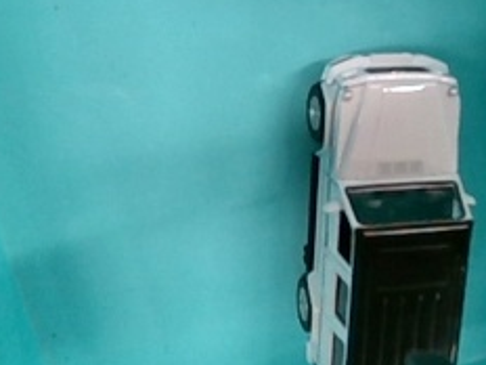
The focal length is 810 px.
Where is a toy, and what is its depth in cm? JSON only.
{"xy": [388, 206], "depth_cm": 27.8}
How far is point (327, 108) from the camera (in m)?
0.284
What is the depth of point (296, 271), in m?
0.328
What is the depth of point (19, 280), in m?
0.308
